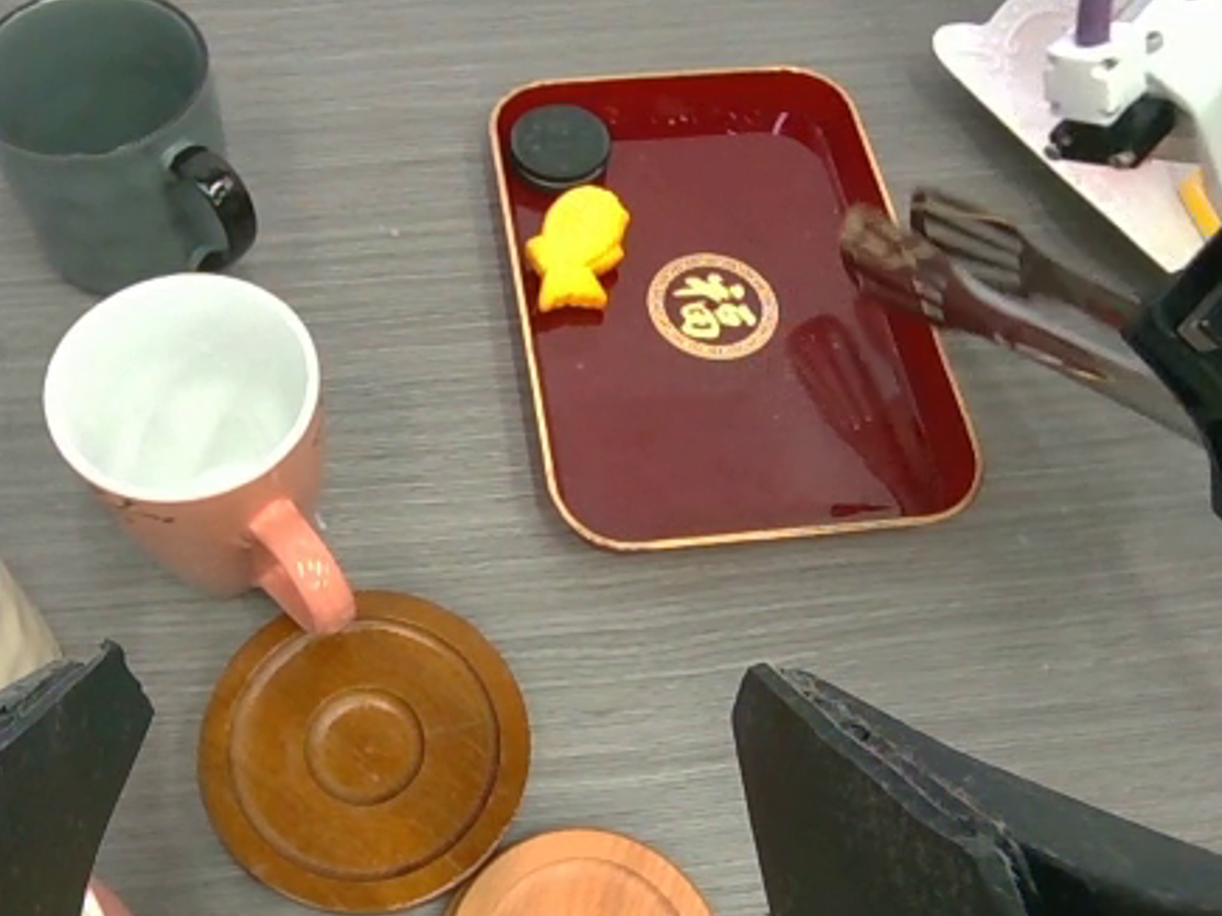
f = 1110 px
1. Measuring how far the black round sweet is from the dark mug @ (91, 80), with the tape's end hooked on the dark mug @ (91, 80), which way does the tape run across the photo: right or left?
Right
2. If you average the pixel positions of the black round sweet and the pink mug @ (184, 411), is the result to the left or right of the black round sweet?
Left
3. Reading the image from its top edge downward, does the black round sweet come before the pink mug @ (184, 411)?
Yes
